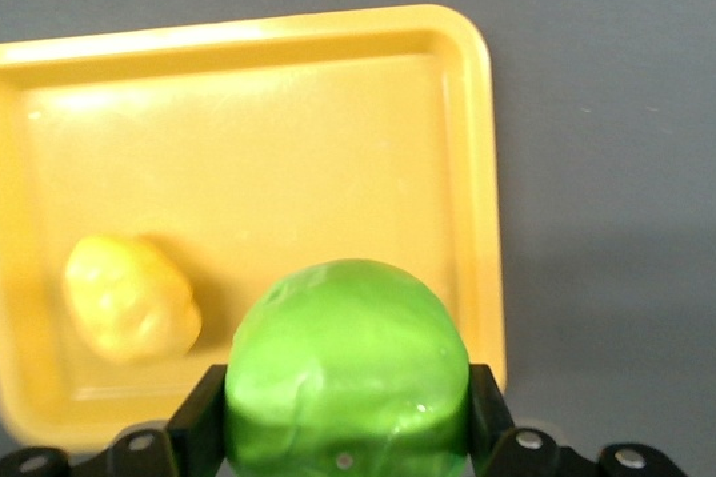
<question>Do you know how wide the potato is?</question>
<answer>7.0 cm.</answer>
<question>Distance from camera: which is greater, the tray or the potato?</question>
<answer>The tray.</answer>
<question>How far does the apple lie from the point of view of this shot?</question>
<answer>12.0 cm.</answer>
